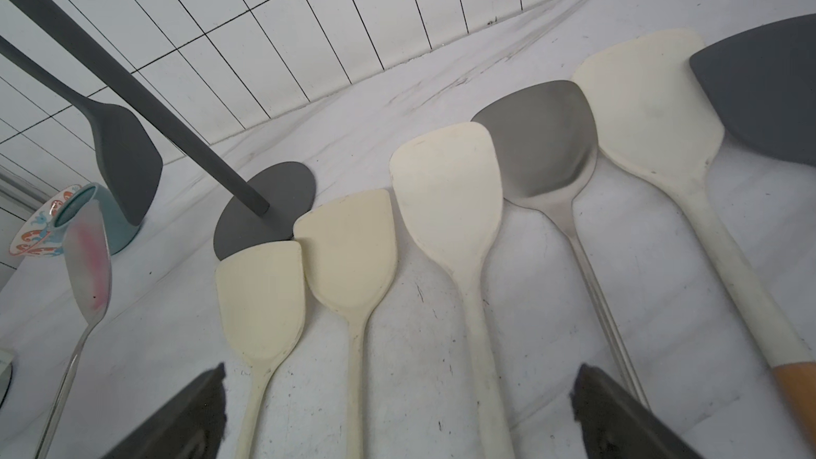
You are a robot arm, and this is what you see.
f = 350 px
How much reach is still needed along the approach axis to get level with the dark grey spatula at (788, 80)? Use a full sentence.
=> For the fingertips to be even with the dark grey spatula at (788, 80), the arm must advance 174 millimeters.
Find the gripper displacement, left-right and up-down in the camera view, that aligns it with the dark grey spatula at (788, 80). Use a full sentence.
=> Aiming the tool tip at the dark grey spatula at (788, 80) without moving forward requires 253 millimeters right and 45 millimeters up.
